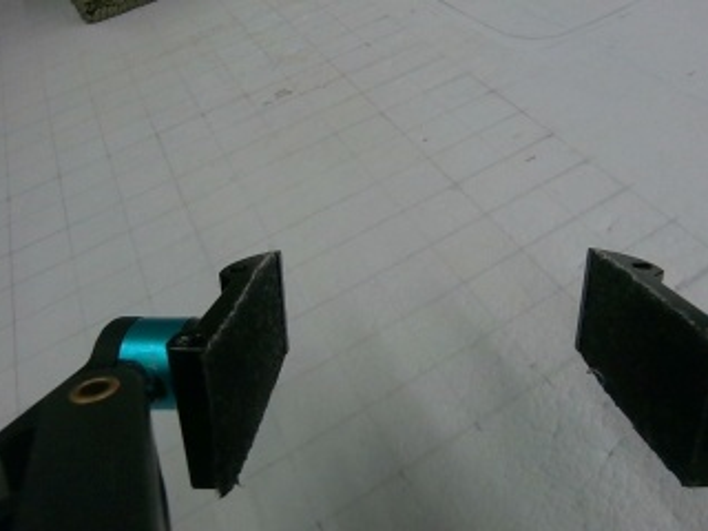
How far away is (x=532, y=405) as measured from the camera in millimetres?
127

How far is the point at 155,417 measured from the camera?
0.14 metres

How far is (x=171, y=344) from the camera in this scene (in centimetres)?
7.1

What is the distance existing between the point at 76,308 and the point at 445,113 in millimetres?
166

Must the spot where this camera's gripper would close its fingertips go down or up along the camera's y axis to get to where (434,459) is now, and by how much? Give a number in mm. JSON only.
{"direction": "down", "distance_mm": 44}

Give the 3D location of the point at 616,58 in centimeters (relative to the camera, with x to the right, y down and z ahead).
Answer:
(12.0, -9.5, 21.2)

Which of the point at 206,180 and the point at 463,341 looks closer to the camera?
the point at 463,341

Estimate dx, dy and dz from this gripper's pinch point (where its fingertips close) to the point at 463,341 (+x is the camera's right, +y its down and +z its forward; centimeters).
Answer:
(1.7, 1.6, 3.1)

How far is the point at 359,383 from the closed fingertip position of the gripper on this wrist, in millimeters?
43

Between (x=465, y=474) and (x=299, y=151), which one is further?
(x=299, y=151)

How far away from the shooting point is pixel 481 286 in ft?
0.50

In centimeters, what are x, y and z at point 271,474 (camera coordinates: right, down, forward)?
(-2.2, 5.6, 13.0)

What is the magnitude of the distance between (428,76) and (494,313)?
0.14 m

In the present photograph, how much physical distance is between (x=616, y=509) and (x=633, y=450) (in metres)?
0.02

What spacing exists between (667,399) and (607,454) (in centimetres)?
5.2

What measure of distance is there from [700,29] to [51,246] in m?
0.30

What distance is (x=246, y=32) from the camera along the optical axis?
11.45 inches

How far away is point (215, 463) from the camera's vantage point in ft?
0.23

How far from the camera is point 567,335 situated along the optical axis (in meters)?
0.14

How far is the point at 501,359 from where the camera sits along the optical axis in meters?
0.14

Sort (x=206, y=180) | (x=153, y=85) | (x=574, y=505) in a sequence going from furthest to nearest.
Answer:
(x=153, y=85) > (x=206, y=180) > (x=574, y=505)

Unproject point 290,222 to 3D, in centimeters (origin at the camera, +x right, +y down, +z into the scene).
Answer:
(-2.4, -1.7, 18.7)

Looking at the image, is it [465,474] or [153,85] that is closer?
[465,474]

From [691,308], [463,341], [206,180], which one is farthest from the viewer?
[206,180]

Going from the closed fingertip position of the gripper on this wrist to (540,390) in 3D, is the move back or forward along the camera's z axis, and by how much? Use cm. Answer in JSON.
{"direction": "forward", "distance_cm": 1.8}

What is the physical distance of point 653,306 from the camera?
0.08 m

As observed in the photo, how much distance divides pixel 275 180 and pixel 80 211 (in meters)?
0.09
